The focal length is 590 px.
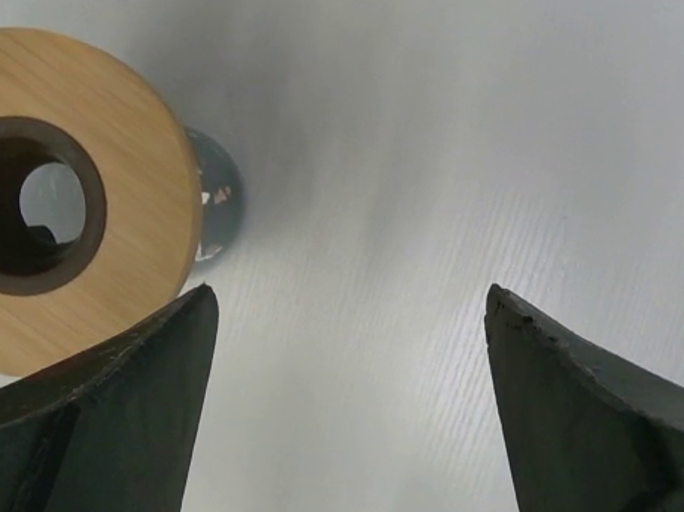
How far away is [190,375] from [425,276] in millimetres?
224

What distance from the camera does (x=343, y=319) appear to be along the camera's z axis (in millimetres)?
342

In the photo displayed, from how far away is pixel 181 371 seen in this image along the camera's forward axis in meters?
0.119

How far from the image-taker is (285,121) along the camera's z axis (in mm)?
328

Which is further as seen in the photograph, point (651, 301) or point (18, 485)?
point (651, 301)

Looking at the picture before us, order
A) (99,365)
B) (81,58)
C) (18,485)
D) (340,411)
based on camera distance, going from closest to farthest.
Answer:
(18,485) → (99,365) → (81,58) → (340,411)

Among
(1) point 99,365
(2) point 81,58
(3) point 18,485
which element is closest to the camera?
(3) point 18,485

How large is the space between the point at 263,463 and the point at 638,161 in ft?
0.918

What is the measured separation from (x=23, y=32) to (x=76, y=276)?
8.3cm

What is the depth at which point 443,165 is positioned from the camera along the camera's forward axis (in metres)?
0.324

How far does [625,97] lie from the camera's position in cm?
31.1

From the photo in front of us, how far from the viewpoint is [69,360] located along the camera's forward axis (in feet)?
0.314

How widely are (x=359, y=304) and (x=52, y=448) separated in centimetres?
27.3

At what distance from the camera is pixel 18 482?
64mm

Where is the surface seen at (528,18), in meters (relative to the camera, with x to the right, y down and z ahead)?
(0.103, -0.131, 0.309)

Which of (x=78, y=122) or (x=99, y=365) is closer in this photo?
(x=99, y=365)

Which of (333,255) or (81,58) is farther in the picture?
(333,255)

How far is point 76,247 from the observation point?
0.202 m

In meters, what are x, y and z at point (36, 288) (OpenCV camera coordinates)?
(-0.104, 0.011, 0.204)

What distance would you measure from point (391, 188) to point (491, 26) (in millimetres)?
105

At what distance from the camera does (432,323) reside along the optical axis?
338 mm

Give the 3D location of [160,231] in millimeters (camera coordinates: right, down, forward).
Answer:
(-61, -8, 198)

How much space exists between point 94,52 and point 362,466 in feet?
0.882
